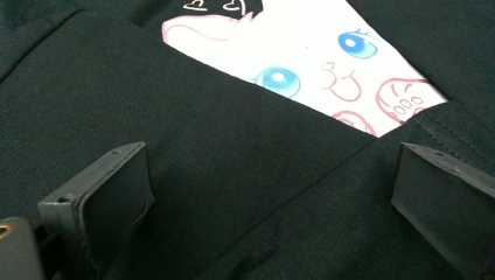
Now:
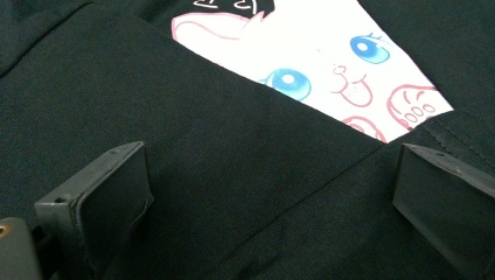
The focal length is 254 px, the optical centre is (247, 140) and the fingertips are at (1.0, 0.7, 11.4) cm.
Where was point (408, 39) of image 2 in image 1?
[395, 33]
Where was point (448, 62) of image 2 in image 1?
[436, 54]
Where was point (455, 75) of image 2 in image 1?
[443, 66]
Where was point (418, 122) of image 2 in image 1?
[406, 114]
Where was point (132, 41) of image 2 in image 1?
[124, 46]
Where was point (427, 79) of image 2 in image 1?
[416, 72]
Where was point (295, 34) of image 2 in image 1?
[284, 33]
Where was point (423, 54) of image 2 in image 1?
[410, 47]
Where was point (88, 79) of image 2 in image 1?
[82, 85]
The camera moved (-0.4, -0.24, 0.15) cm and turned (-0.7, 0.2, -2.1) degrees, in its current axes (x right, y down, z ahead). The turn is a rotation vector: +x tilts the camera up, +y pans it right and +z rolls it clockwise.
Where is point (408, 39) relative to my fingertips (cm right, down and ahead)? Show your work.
In image 1: (395, 33)
Lens distortion: small
Corrected for the turn = (395, 33) rotated by (0.7, -0.2, 2.1) degrees = (398, 35)
Shift in x = 398 − 408 = -10 px
Pixels from centre = 398 − 247 = 151 px
Depth = (focal length × move right − pixels from centre × move ahead) / shift = (254 × (-0.4) − 151 × 0.15) / (-10) = (-101.6 − 22.65) / (-10) = -124.25 / (-10) = 12.4 cm
Right of the camera = (x − centre x) × depth / focal length = (408 − 247) × 12.4 / 254 = 7.9 cm
Down from the camera = (y − centre y) × depth / focal length = (39 − 140) × 12.4 / 254 = -4.9 cm
Offset = (right, down, depth) − fingertips = (7.9, -4.9, 12.4) − (1.0, 0.7, 11.4) = (6.9, -5.6, 1.0) cm
Is that point where the fingertips would close? no
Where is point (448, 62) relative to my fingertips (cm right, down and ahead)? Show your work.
In image 1: (436, 54)
Lens distortion: small
Corrected for the turn = (436, 54) rotated by (0.7, -0.2, 2.1) degrees = (438, 58)
Shift in x = 438 − 448 = -10 px
Pixels from centre = 438 − 247 = 191 px
Depth = (focal length × move right − pixels from centre × move ahead) / shift = (254 × (-0.4) − 191 × 0.15) / (-10) = (-101.6 − 28.65) / (-10) = -130.25 / (-10) = 13.0 cm
Right of the camera ≈ 10.4 cm
Down from the camera ≈ -4.1 cm
Offset = (right, down, depth) − fingertips = (10.4, -4.1, 13.0) − (1.0, 0.7, 11.4) = (9.4, -4.8, 1.6) cm
Is that point where the fingertips would close? no
